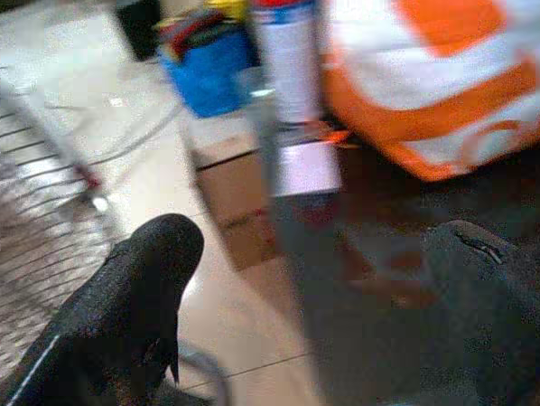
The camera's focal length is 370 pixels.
From where the picture was taken, point (443, 151) is about 33 centimeters away.
Of the two, the white card @ (307, 167) and point (396, 23), the one nearest the camera is point (396, 23).
Point (173, 363) appears at a camera distance of 8 centimeters.
Seen from the camera, point (408, 113) lies at a depth of 31 centimeters.
Relative to the camera, point (490, 56) sits at a depth of 26 centimeters.
The extra depth of point (505, 70) over point (487, 392) is 20 centimeters.
